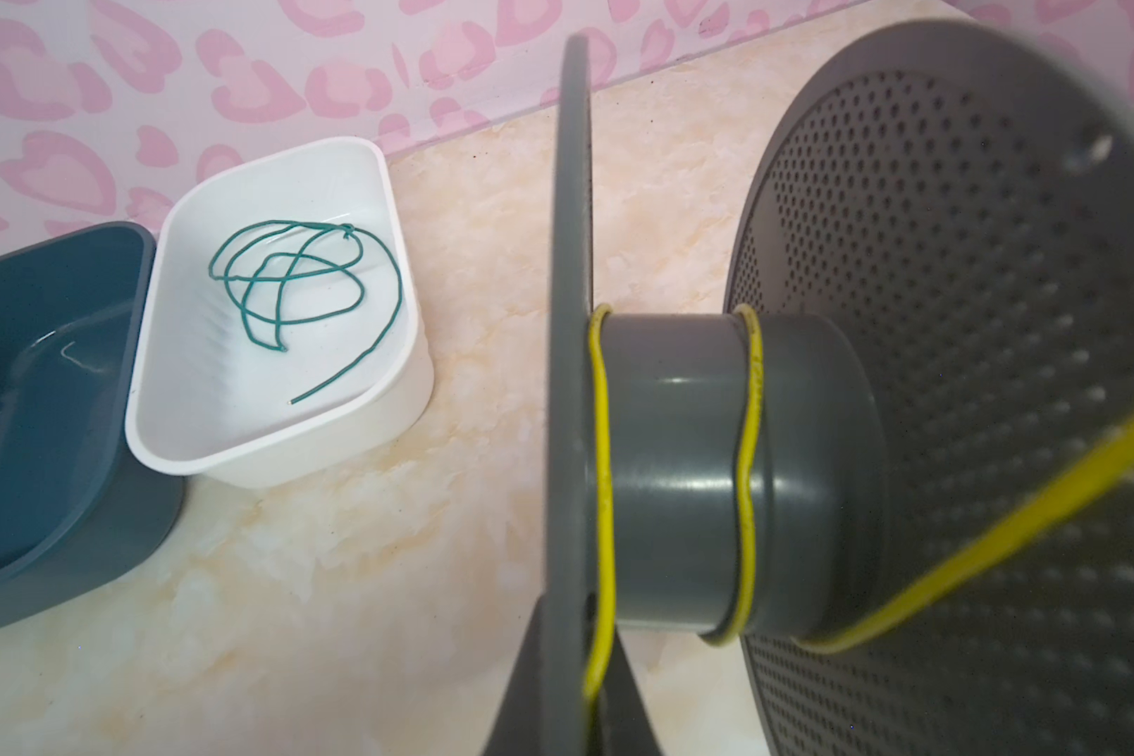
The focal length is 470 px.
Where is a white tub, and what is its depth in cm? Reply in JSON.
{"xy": [212, 417], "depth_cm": 31.1}
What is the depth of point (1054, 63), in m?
0.06
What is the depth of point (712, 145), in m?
0.43
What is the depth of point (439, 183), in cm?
43.8
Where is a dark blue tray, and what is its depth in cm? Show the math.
Location: (38, 508)
Endpoints: (46, 242), (46, 608)
Size in pixels = 608 - 242 = 366 px
Actual size ~ 24.4 cm
Distance = focal length * actual size / size in pixels = 470 * 24.4 / 366 = 31.3 cm
